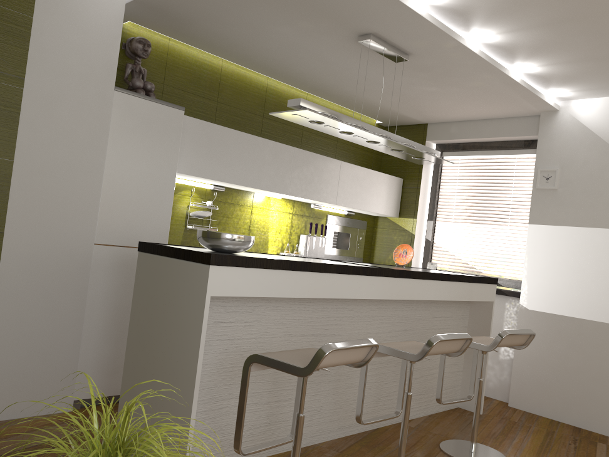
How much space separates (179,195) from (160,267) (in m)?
1.76

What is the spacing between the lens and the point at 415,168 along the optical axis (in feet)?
19.9

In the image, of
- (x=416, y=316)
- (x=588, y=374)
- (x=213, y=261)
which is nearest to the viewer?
(x=213, y=261)

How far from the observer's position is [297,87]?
17.0 ft

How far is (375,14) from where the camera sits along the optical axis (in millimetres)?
3392

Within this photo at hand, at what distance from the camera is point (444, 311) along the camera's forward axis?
4.46 meters

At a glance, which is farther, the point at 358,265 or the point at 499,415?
the point at 499,415

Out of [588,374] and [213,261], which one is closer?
[213,261]

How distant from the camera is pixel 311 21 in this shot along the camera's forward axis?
3.60 m

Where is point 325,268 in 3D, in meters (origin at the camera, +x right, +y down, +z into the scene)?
(0.12, 0.22, 3.09)

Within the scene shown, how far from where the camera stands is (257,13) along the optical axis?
3588 millimetres

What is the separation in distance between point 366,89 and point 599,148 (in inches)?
80.0

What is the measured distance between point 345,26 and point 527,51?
1328mm

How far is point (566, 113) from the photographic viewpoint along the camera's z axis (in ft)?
16.0

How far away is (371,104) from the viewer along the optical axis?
18.0 ft

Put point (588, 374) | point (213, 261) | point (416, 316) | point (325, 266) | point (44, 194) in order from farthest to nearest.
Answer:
point (588, 374) → point (416, 316) → point (44, 194) → point (325, 266) → point (213, 261)

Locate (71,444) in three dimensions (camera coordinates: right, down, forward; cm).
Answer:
(-48, 45, 115)

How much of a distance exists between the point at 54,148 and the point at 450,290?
2.85m

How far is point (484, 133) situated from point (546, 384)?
2.42 meters

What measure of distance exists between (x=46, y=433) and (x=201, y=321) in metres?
1.34

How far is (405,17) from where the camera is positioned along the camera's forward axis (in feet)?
11.1

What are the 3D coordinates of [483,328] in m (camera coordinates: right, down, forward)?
(1.50, 0.83, 4.66)
